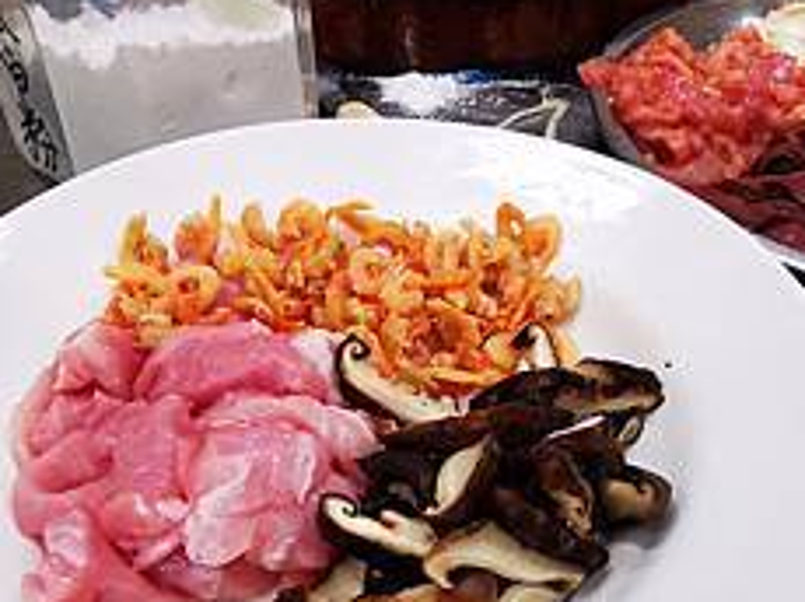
Which has more distance from the camera: the point at <302, 159> or the sliced raw pork near <180, 470>?
Options: the sliced raw pork near <180, 470> | the point at <302, 159>
Answer:
the point at <302, 159>
How far off is the point at <302, 456> from whoever took this picture?
Options: 0.442 meters | 0.212 meters | 0.146 meters | 0.306 meters
Answer:
0.306 meters
Is the point at <43, 22> in front of the point at <530, 568>, as seen from the camera?
Options: Yes | No
Answer:
No
Judging from the image, how far is the sliced raw pork near <180, 470> from the point at <43, 22>?
Options: 0.365 meters | 0.189 meters | 0.098 meters | 0.706 meters
Answer:
0.189 meters
If you stretched a string from the point at <530, 568> straight to the point at <302, 159>, how long would it be?
Options: 0.114 meters | 0.165 meters | 0.078 meters | 0.239 meters
Answer:
0.165 meters
